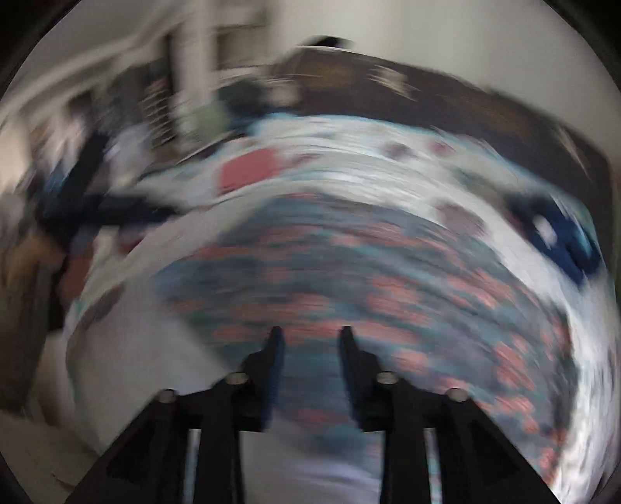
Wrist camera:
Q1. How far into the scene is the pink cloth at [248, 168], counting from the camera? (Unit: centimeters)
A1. approx. 63.4 cm

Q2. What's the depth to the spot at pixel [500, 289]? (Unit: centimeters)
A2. approx. 20.5 cm

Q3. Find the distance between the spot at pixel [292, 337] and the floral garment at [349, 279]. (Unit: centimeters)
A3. approx. 7.1 cm

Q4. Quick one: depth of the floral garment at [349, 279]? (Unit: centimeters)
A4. approx. 20.4 cm

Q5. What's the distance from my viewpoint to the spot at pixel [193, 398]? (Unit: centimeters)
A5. approx. 6.7 cm

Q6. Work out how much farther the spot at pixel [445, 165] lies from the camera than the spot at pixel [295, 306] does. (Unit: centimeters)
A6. approx. 45.5 cm

